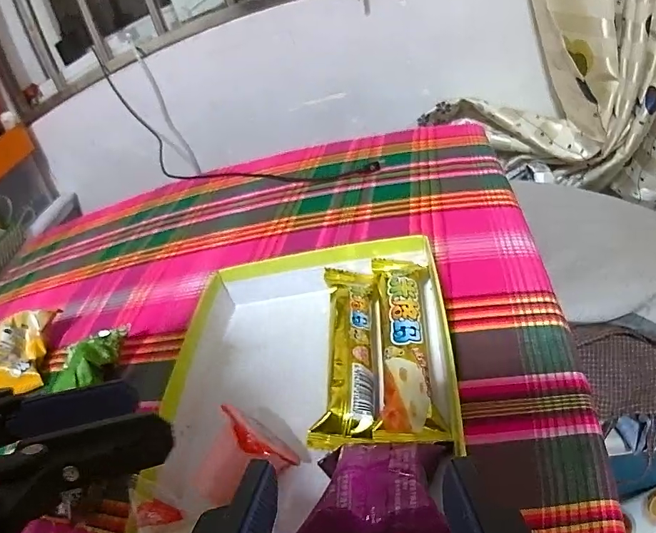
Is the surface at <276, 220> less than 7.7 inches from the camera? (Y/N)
N
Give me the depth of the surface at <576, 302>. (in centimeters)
The surface at <576, 302> sits about 50.3 centimeters away.
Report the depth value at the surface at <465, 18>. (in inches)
It's roughly 23.5 inches from the lens.
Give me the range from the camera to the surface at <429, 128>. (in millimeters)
Looks like 527 millimeters.
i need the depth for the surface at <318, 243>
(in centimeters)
I'd estimate 37.1 centimeters.
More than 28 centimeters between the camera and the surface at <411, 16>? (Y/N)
Y
